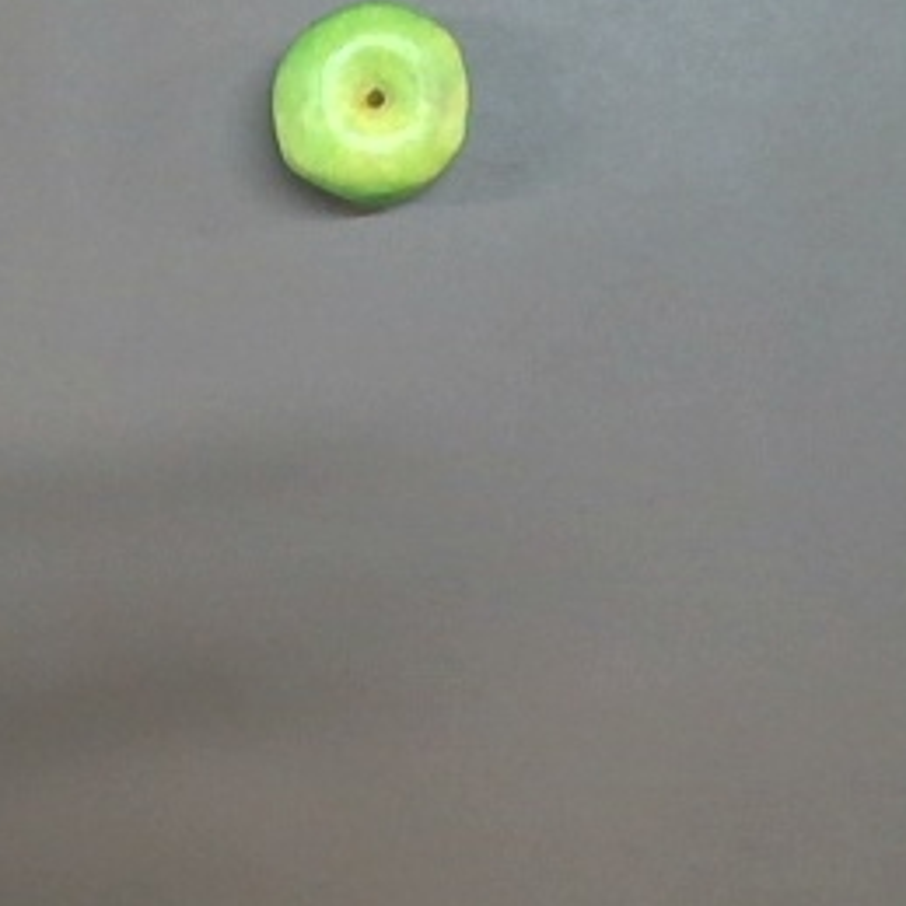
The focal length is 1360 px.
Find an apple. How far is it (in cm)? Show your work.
Location: (372, 89)
Opposite edges: (370, 1), (370, 208)
Span in the image = 208 - 1 = 207 px
Real span ≈ 7.7 cm
Depth = focal length * real span / span in the image = 1360 * 7.7 / 207 = 50.6 cm
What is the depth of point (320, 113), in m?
0.53
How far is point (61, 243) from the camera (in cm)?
60.6
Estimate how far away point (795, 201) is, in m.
0.58
